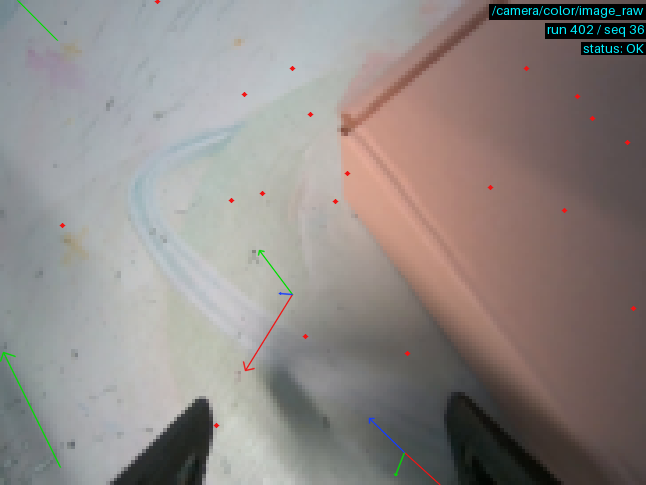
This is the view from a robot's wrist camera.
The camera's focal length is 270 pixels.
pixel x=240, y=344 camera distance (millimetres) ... 122
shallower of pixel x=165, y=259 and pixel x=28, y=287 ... pixel x=165, y=259
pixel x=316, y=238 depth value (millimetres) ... 123
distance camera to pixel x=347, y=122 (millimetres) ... 80
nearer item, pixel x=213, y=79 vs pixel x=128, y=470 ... pixel x=128, y=470
